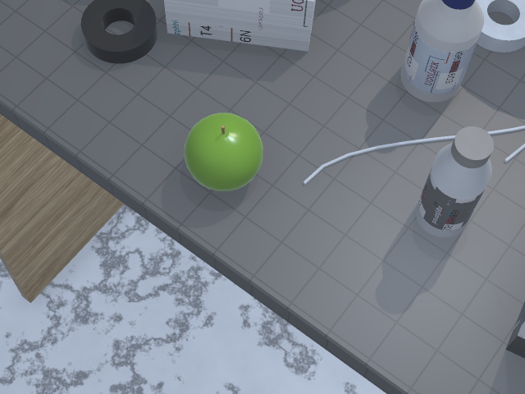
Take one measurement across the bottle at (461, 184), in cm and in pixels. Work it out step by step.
Physical size ~ 4.4 cm
Opposite edges: (431, 169), (481, 194)
Size in the image = sqrt((481 - 431)**2 + (194 - 169)**2) = 56 px
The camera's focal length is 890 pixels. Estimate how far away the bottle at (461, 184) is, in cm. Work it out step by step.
Depth = focal length * physical size / size in the image = 890 * 4.4 / 56 = 69.9 cm
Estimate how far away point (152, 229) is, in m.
1.637
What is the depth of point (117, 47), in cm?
84.3
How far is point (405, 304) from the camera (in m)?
0.752
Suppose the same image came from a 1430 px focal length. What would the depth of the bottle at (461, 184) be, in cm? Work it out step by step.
Depth = focal length * physical size / size in the image = 1430 * 4.4 / 56 = 112.4 cm
